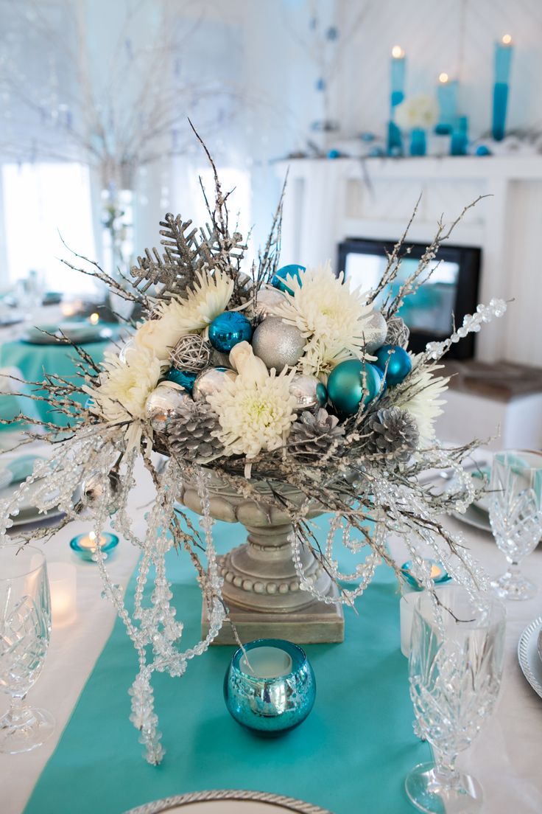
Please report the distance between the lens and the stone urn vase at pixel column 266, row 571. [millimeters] Close to 1307 millimeters.
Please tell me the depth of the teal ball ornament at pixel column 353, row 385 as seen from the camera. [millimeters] The teal ball ornament at pixel column 353, row 385 sits about 1169 millimeters away.
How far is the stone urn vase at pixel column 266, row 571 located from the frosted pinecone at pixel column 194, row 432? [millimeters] About 235 millimeters apart.
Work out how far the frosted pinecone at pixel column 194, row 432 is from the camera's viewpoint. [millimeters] About 1148 millimeters from the camera.
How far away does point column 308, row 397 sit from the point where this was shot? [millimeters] 1169 millimeters.
